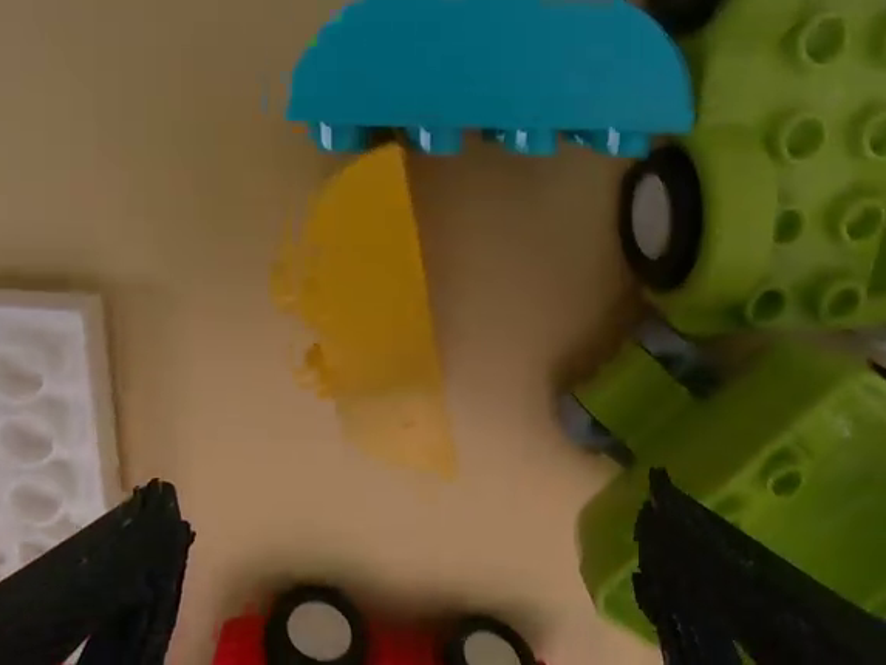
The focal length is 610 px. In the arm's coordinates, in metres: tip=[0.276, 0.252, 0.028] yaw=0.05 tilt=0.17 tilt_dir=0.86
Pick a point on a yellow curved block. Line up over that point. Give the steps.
Yellow curved block: at (384, 311)
Spot straight below the gripper: (391, 426)
Gap right in the image ≈ -0.002 m
Gap up in the image ≈ 0.025 m
Image right, in the arm's axes = (cos(yaw), sin(yaw)) = (cos(0.05), sin(0.05)) = (0.999, 0.050)
Image up, in the arm's axes = (-sin(yaw), cos(yaw)) = (-0.050, 0.999)
Move = gap right × image right + gap up × image up = -0.002 × (0.999, 0.050) + 0.025 × (-0.050, 0.999) = (-0.003, 0.025) m
Target = tip + move = (0.276, 0.252) + (-0.003, 0.025) = (0.273, 0.277) m
Length of the move = √((-0.003)² + 0.025²) = 0.025 m
Already lined up (within 0.02 m)? 0.025 ≥ 0.02, so no
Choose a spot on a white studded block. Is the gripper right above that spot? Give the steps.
White studded block: at (22, 424)
Spot straight below the gripper: (391, 426)
Gap right in the image ≈ -0.082 m
Gap up in the image ≈ -0.008 m
Image right, in the arm's axes = (cos(yaw), sin(yaw)) = (cos(0.05), sin(0.05)) = (0.999, 0.050)
Image up, in the arm's axes = (-sin(yaw), cos(yaw)) = (-0.050, 0.999)
Move = gap right × image right + gap up × image up = -0.082 × (0.999, 0.050) + (-0.008) × (-0.050, 0.999) = (-0.082, -0.012) m
Target = tip + move = (0.276, 0.252) + (-0.082, -0.012) = (0.194, 0.240) m
Length of the move = √((-0.082)² + (-0.012)²) = 0.083 m
Lined up (within 0.02 m)? 0.083 ≥ 0.02, so no
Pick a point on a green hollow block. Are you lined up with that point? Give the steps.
Green hollow block: at (747, 487)
Spot straight below the gripper: (391, 426)
Gap right in the image ≈ 0.064 m
Gap up in the image ≈ -0.006 m
Image right, in the arm's axes = (cos(yaw), sin(yaw)) = (cos(0.05), sin(0.05)) = (0.999, 0.050)
Image up, in the arm's axes = (-sin(yaw), cos(yaw)) = (-0.050, 0.999)
Move = gap right × image right + gap up × image up = 0.064 × (0.999, 0.050) + (-0.006) × (-0.050, 0.999) = (0.064, -0.003) m
Target = tip + move = (0.276, 0.252) + (0.064, -0.003) = (0.340, 0.249) m
Length of the move = √(0.064² + (-0.003)²) = 0.064 m
Lined up (within 0.02 m)? 0.064 ≥ 0.02, so no
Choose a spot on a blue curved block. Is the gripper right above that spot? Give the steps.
Blue curved block: at (492, 70)
Spot straight below the gripper: (391, 426)
Gap right in the image ≈ 0.016 m
Gap up in the image ≈ 0.066 m
Image right, in the arm's axes = (cos(yaw), sin(yaw)) = (cos(0.05), sin(0.05)) = (0.999, 0.050)
Image up, in the arm's axes = (-sin(yaw), cos(yaw)) = (-0.050, 0.999)
Move = gap right × image right + gap up × image up = 0.016 × (0.999, 0.050) + 0.066 × (-0.050, 0.999) = (0.013, 0.067) m
Target = tip + move = (0.276, 0.252) + (0.013, 0.067) = (0.289, 0.319) m
Length of the move = √(0.013² + 0.067²) = 0.068 m
Lined up (within 0.02 m)? 0.068 ≥ 0.02, so no
